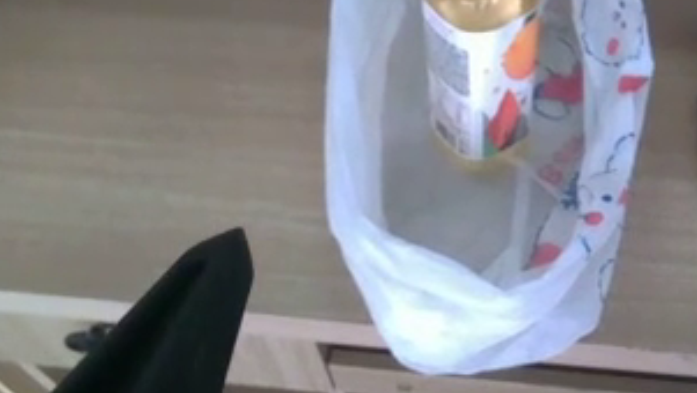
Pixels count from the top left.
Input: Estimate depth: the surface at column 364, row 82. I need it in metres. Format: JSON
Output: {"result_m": 0.437}
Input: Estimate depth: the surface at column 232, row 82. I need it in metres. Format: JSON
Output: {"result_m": 0.589}
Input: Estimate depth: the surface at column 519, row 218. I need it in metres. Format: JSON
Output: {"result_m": 0.479}
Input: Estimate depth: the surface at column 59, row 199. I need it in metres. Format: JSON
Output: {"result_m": 0.537}
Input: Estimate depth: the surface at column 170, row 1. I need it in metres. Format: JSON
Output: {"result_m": 0.656}
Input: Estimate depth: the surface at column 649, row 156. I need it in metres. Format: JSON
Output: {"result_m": 0.504}
